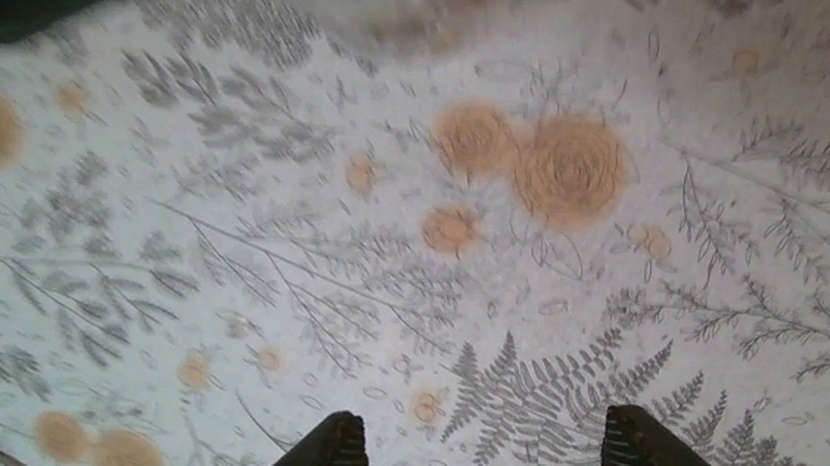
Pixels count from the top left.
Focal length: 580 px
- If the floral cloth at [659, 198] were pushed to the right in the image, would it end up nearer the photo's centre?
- no
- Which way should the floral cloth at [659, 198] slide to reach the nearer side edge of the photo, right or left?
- right
